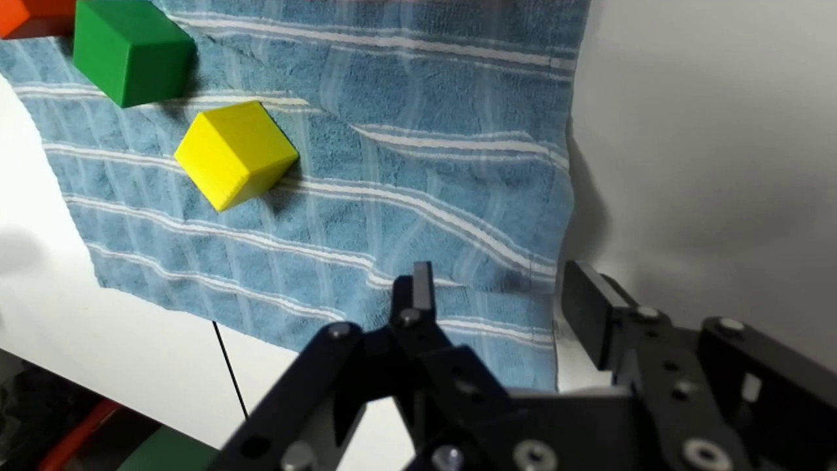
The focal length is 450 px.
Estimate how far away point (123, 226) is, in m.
0.460
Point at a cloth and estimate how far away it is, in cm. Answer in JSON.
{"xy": [414, 90], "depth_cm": 24.1}
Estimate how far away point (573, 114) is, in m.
0.230
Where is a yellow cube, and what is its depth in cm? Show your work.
Position in the image: (237, 154)
Edge pixels: (202, 112), (264, 191)
Span in pixels = sqrt((264 - 202)^2 + (191 - 112)^2) = 100 px
Real span: about 6.4 cm
Depth = focal length * real span / span in pixels = 450 * 6.4 / 100 = 28.8 cm
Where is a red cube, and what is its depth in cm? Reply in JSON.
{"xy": [33, 18], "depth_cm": 33.0}
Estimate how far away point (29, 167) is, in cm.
50.5
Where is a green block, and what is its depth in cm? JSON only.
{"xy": [132, 48], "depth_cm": 28.3}
